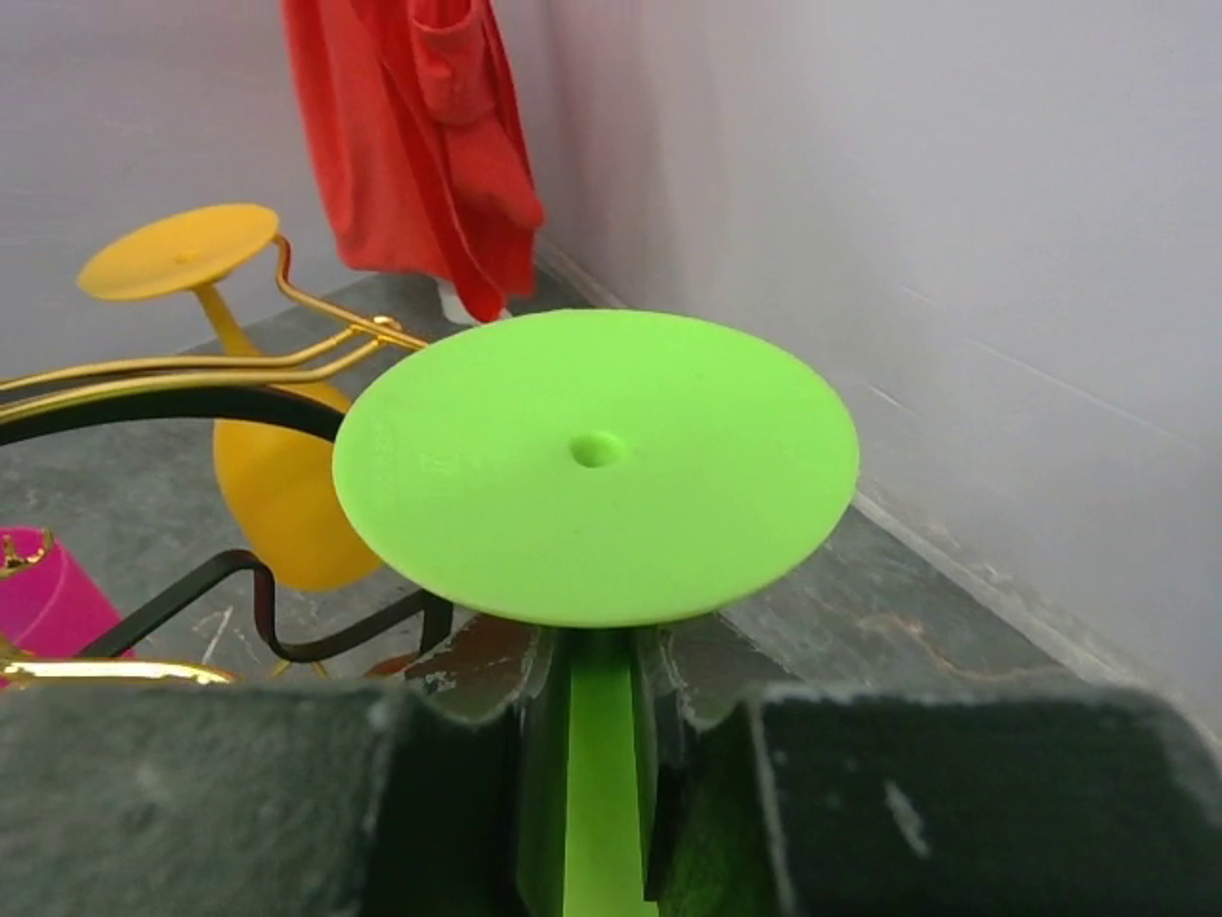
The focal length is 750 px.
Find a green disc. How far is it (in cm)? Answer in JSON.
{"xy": [562, 469], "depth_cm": 10.0}
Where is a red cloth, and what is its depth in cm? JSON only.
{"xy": [405, 81], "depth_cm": 43.7}
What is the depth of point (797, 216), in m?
0.423
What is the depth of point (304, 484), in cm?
33.4
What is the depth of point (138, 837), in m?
0.030
